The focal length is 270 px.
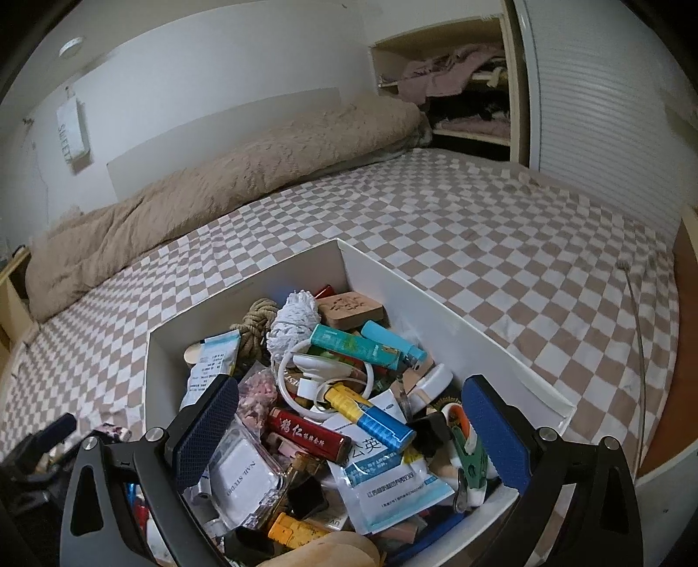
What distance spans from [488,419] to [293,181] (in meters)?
0.97

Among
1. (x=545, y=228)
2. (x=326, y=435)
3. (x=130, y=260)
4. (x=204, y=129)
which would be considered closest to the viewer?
(x=326, y=435)

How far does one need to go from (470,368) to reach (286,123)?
1.15 meters

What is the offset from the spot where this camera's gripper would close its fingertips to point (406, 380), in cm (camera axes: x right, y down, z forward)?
(4.7, 3.3, 9.4)

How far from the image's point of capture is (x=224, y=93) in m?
0.81

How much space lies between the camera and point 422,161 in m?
0.90

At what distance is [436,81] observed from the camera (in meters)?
0.80

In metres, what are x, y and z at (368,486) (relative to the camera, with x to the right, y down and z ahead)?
(0.011, 0.118, 0.141)

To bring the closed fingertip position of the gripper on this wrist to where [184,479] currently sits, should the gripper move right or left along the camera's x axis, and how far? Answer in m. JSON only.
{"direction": "left", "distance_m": 0.052}

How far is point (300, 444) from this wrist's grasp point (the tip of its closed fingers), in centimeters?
9.0

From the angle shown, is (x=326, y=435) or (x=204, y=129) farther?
(x=204, y=129)

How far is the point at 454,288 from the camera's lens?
1.231 ft

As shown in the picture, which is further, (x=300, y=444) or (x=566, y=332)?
(x=566, y=332)

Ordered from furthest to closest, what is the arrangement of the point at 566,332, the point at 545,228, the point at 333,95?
the point at 333,95 → the point at 545,228 → the point at 566,332

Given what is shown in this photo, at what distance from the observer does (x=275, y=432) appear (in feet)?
0.64

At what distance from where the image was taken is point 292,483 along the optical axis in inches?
5.97

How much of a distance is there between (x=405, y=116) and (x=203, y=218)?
0.87 meters

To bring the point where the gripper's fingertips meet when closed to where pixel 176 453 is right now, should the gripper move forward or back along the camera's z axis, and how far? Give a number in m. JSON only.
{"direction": "back", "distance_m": 0.072}

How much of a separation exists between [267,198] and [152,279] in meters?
0.48

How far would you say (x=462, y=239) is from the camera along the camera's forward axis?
0.47 m

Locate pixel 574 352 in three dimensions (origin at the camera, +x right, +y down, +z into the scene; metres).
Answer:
(0.268, 0.063, 0.237)

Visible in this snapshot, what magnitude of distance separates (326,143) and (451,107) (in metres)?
0.66

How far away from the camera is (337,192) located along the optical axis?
770 millimetres

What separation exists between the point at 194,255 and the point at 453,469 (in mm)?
739

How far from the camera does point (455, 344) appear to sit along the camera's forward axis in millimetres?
206

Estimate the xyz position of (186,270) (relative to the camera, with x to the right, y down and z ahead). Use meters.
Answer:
(-0.414, -0.074, 0.580)

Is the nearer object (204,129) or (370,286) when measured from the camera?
(370,286)
